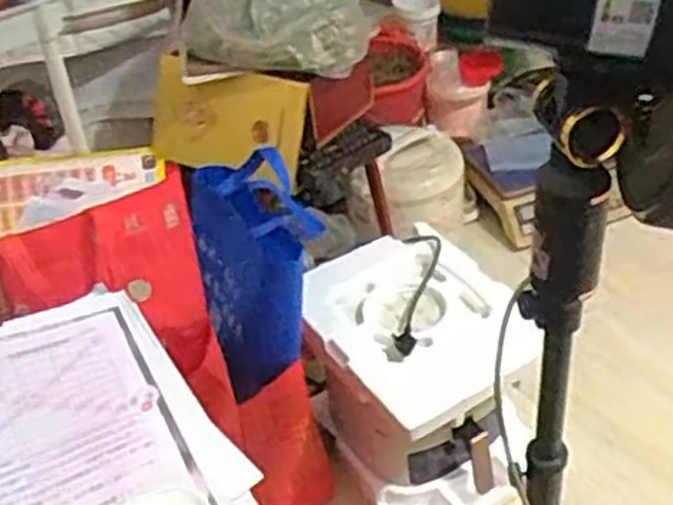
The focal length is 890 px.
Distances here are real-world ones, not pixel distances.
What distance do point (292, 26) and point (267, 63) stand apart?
0.072m

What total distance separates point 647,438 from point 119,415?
1.163 meters

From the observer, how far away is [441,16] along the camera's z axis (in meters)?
2.379

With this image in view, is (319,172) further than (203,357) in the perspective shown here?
Yes

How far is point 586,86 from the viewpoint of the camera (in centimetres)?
66.1

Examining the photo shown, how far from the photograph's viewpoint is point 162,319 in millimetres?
1085

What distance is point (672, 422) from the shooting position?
1.620m

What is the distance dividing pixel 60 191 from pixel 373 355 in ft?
1.749

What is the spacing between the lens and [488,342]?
1.372m

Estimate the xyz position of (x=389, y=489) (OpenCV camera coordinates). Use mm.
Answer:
(90, 399, 1488)

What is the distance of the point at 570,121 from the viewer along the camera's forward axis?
26.50 inches

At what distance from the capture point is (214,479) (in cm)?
69.1

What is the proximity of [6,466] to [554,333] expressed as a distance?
48.3 cm

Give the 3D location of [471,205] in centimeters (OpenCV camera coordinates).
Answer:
(31.5, -10.9, 204.9)

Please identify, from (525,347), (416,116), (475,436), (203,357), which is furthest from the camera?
(416,116)

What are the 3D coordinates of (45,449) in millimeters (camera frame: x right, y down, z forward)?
(-233, 158, 733)

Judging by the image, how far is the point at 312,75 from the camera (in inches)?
55.63

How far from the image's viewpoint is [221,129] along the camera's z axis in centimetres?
150.8

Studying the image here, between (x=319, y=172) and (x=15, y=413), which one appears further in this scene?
(x=319, y=172)

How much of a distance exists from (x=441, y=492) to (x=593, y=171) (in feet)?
2.931

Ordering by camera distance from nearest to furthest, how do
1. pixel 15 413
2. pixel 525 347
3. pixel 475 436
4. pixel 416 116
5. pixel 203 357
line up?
pixel 15 413 < pixel 203 357 < pixel 525 347 < pixel 475 436 < pixel 416 116

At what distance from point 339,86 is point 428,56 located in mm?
947

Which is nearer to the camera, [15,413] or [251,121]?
[15,413]
